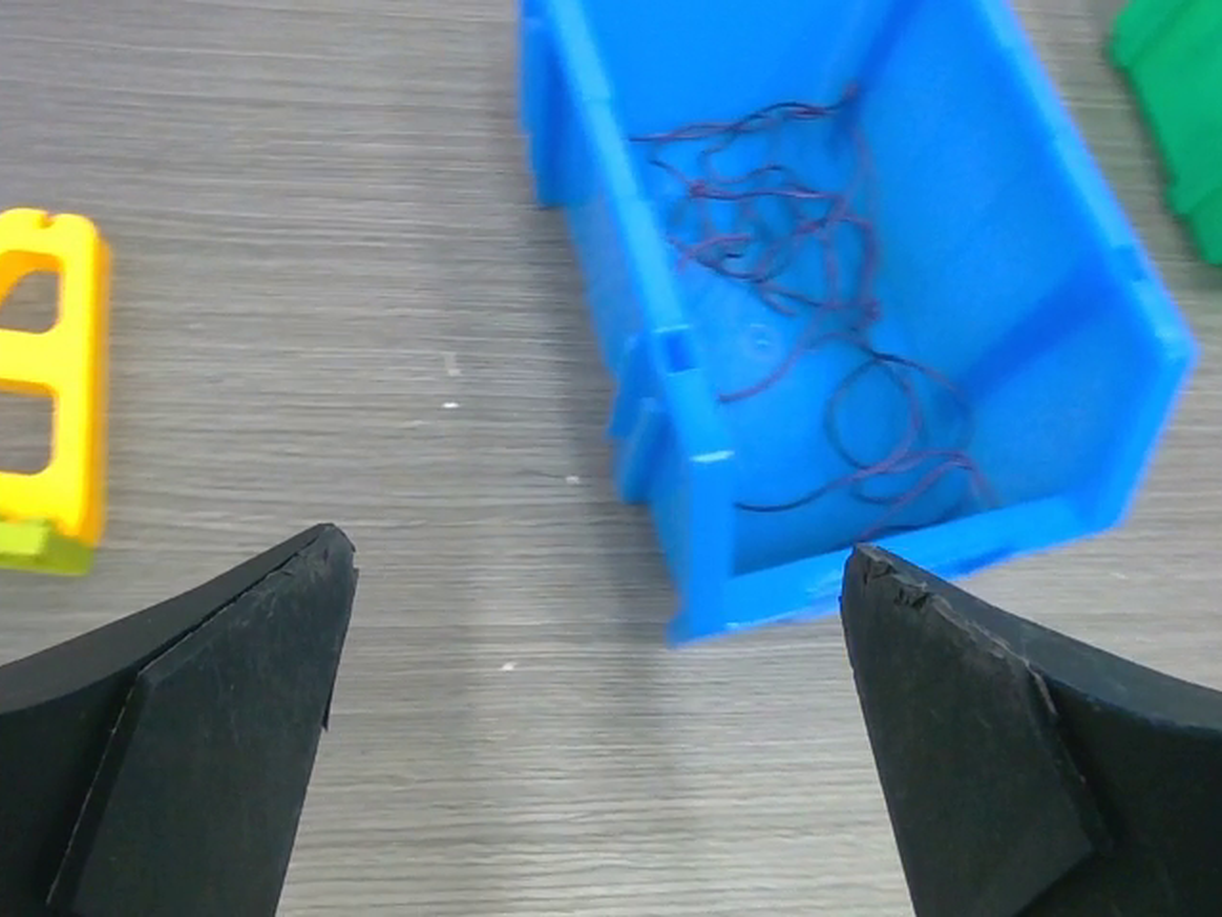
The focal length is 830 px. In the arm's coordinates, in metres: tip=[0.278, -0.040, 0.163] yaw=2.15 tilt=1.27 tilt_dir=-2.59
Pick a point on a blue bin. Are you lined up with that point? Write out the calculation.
Blue bin: pixel (1020, 291)
Where the gripper would land if lowered straight down: (560, 679)
Gap right in the picture ≈ 0.149 m
Gap up in the picture ≈ 0.118 m
Picture right, in the arm's axes = (cos(yaw), sin(yaw)) = (cos(2.15), sin(2.15)) = (-0.547, 0.837)
Picture up, in the arm's axes = (-sin(yaw), cos(yaw)) = (-0.837, -0.547)
Move = gap right × picture right + gap up × picture up = 0.149 × (-0.547, 0.837) + 0.118 × (-0.837, -0.547) = (-0.180, 0.060) m
Target = tip + move = (0.278, -0.040) + (-0.180, 0.060) = (0.098, 0.020) m
Distance to move = √((-0.180)² + 0.060²) = 0.190 m
Lined up (within 0.02 m)? 0.190 ≥ 0.02, so no
